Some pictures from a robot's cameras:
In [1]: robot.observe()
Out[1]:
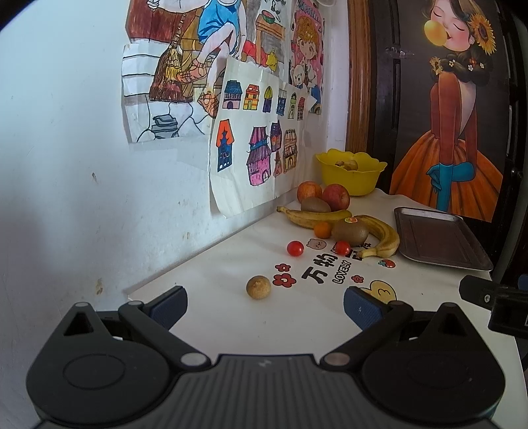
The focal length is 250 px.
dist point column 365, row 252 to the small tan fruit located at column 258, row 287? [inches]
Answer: 8.1 in
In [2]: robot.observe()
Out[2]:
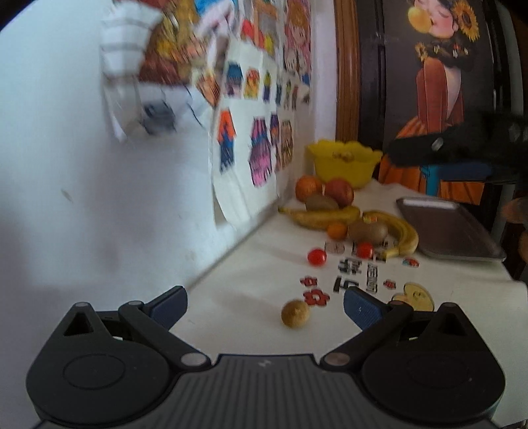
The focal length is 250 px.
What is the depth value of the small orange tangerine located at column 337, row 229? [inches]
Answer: 15.7 in
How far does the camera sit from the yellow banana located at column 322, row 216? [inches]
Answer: 16.8 in
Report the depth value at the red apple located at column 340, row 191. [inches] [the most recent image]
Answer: 19.8 in
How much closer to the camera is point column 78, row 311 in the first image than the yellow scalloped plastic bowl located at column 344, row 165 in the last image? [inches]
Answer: 20.9 in
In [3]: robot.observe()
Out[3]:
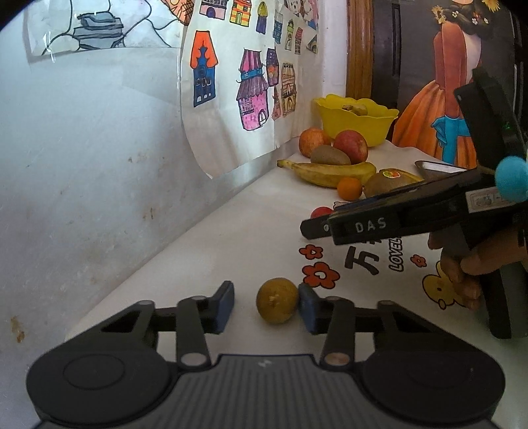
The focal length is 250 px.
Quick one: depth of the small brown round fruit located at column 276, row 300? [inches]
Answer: 5.7 in
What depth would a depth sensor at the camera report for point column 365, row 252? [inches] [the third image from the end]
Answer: 15.1 in
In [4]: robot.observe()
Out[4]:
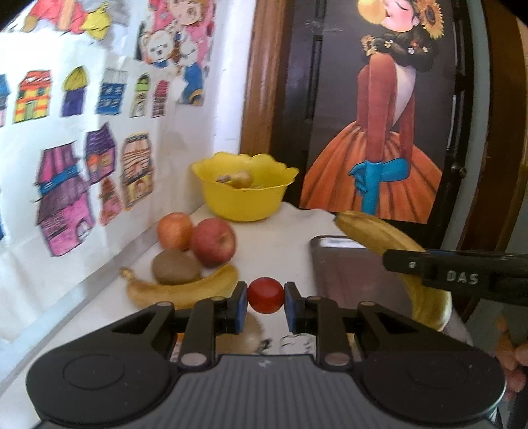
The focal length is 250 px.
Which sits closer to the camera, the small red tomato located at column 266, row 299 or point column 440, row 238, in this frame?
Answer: the small red tomato located at column 266, row 299
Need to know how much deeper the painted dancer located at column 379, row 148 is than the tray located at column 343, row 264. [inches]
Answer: 15.8 in
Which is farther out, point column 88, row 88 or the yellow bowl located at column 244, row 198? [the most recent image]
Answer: the yellow bowl located at column 244, row 198
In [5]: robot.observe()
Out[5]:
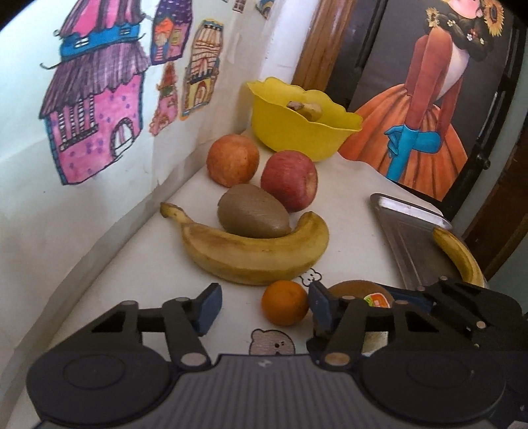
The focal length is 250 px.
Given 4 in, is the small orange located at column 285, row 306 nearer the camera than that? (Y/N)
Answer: N
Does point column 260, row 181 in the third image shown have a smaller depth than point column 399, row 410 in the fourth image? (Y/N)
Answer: N
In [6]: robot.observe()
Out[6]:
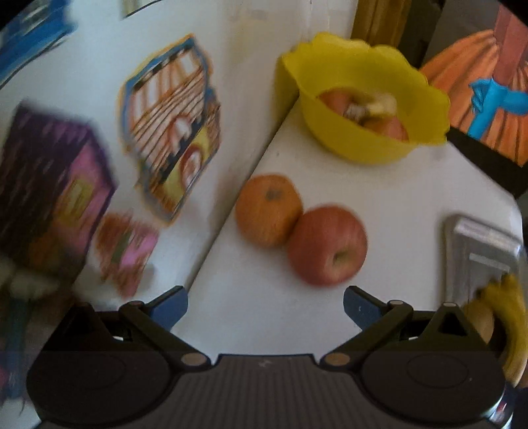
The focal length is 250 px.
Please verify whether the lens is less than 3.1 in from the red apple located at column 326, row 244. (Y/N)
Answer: N
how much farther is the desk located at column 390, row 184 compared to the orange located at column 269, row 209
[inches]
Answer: 3.3 in
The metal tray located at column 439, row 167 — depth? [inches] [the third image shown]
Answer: 17.8 in
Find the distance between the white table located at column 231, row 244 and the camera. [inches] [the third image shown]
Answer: 8.9 in
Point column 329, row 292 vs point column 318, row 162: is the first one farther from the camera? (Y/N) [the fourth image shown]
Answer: N
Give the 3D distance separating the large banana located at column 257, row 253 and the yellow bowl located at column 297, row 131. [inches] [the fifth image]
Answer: 9.7 in
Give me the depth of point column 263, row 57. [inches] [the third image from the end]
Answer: 19.5 in
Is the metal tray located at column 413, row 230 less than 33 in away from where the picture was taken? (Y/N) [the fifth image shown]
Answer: Y
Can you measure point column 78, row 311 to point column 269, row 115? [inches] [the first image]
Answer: 18.3 in
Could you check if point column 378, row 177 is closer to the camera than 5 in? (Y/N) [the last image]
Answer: N
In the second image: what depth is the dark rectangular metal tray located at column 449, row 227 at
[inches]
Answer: 17.3 in
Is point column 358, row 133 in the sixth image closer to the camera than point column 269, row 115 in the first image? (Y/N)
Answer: Y
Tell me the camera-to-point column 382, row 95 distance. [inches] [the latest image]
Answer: 8.0 in
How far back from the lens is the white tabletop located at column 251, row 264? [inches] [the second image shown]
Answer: 13.2 in
